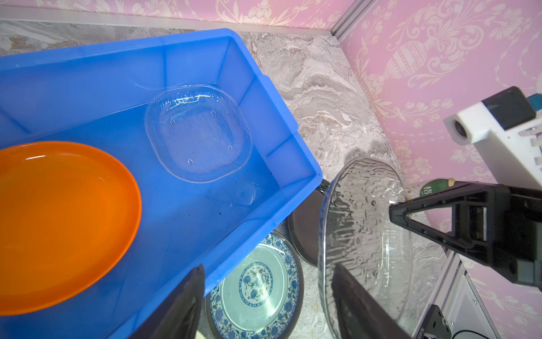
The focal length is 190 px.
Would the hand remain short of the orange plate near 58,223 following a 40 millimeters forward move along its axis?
yep
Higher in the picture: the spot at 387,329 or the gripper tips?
the gripper tips
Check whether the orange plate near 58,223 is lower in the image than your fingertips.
nope
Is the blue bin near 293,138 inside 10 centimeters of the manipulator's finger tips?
nope
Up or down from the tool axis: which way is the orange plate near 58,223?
down
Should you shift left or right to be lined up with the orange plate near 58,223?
left
